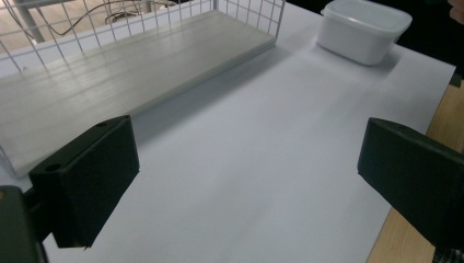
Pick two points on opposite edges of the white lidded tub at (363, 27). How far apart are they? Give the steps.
Real size ≈ 11.6 cm
Edges: (323, 18), (395, 42)
Size in the image = √((395 - 323)² + (42 - 18)²) = 76 px
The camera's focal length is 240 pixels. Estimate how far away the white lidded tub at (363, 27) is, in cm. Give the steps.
Depth = focal length × real size / size in the image = 240 × 11.6 / 76 = 36.6 cm
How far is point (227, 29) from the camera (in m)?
0.42
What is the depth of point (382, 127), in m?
0.08
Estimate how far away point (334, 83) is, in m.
0.36
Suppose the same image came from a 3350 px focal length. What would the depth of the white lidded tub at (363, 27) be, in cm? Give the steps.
Depth = focal length × real size / size in the image = 3350 × 11.6 / 76 = 511.3 cm
